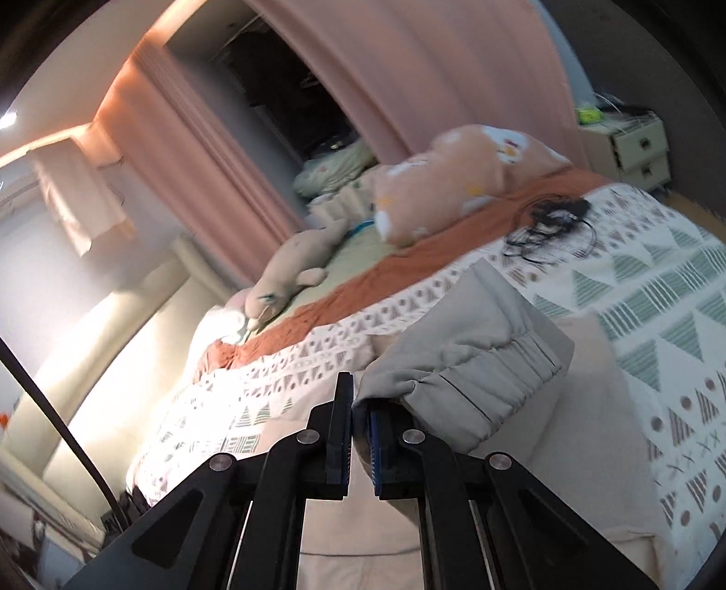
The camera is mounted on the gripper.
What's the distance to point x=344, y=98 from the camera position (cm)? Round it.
116 cm

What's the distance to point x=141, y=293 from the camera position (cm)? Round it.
122 cm

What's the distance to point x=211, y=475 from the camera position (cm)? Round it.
6 cm

